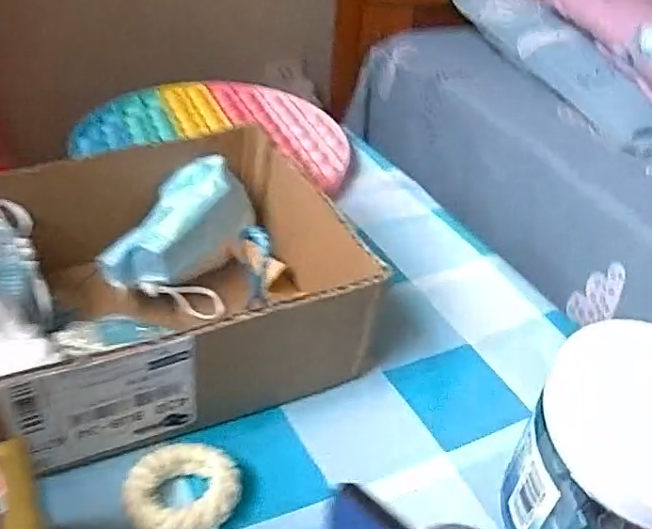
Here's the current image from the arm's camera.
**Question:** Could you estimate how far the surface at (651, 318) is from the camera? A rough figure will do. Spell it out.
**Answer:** seventy-one centimetres

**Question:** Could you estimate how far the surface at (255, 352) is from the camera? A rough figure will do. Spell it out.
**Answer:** twenty-eight centimetres

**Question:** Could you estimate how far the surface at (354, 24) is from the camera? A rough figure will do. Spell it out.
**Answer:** one hundred twelve centimetres

